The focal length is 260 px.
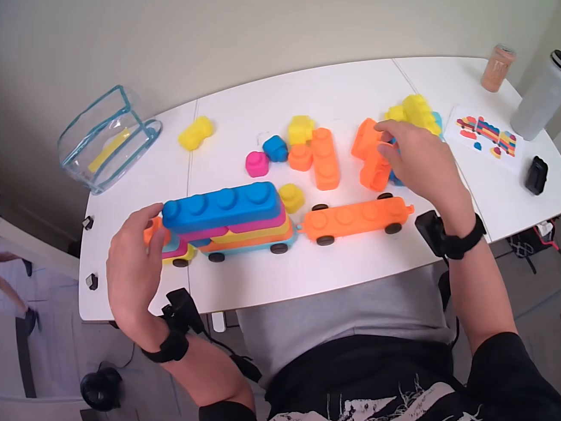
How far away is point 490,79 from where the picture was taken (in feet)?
1.664

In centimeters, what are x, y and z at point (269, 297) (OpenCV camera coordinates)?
(-2.3, 16.0, 46.8)

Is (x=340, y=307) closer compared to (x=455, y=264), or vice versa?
(x=455, y=264)

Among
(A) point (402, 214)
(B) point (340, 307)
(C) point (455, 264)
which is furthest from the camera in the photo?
(B) point (340, 307)

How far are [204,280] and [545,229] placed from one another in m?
1.423

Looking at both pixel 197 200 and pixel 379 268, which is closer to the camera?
pixel 197 200

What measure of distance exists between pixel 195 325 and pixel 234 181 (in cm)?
32.7

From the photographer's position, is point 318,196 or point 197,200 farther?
point 318,196

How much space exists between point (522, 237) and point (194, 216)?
1.411 meters

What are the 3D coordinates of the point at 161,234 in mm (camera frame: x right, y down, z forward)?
(-159, 31, 324)

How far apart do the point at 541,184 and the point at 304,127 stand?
1.853 feet

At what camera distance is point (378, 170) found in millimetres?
439

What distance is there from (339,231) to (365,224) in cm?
4.6

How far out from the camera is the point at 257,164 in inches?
20.79

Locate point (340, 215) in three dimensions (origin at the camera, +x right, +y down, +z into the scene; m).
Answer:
(0.101, 0.008, 0.437)

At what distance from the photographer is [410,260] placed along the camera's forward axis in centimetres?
43.2

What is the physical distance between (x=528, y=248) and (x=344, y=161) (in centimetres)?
116.6

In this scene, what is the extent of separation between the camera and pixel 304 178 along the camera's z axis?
20.95 inches

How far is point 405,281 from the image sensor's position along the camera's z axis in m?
0.484

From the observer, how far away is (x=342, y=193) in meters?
0.499

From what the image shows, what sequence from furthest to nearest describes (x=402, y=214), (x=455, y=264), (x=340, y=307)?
(x=340, y=307)
(x=402, y=214)
(x=455, y=264)

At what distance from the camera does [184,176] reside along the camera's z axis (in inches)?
23.49

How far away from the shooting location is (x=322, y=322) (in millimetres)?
461
